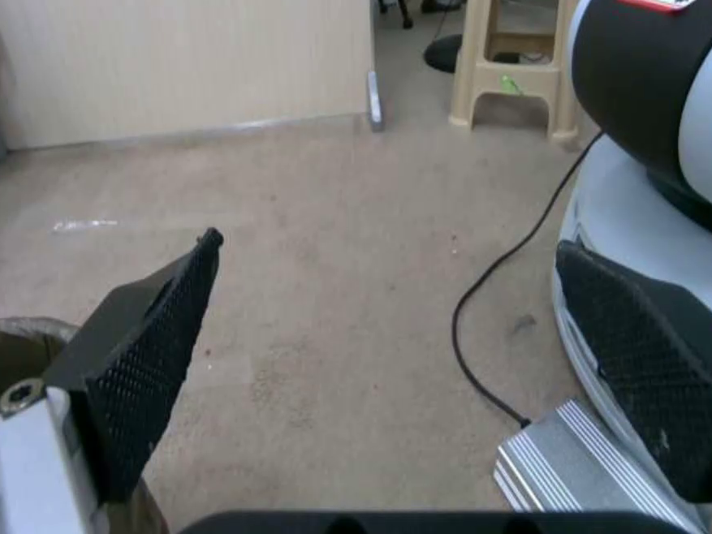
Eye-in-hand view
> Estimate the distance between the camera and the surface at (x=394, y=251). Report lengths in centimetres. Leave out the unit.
81.8
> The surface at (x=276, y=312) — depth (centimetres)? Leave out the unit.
71.9
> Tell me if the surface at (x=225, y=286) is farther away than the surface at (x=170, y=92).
nope
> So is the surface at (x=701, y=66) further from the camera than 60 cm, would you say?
nope
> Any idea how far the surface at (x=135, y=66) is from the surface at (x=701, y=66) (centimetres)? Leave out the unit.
136.5
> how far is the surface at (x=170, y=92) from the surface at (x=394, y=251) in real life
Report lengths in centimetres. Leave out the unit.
89.4
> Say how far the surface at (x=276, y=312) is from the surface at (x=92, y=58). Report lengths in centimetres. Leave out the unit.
97.4
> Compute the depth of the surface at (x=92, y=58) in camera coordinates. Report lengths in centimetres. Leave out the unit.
119.5
